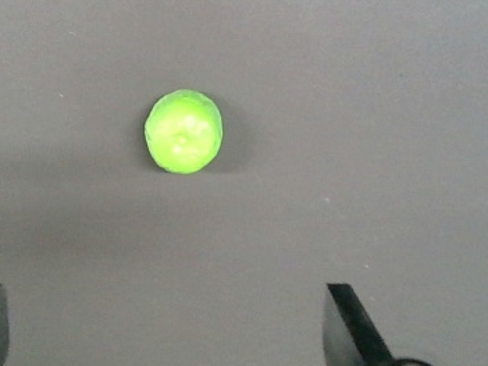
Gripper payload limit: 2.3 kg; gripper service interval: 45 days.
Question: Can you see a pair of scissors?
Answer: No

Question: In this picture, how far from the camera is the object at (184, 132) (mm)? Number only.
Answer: 468

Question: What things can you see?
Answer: Round green object, grey surface, gripper fingers

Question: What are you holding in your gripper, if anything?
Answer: Nothing

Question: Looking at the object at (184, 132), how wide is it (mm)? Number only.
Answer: 71

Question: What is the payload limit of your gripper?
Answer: 2.3 kg

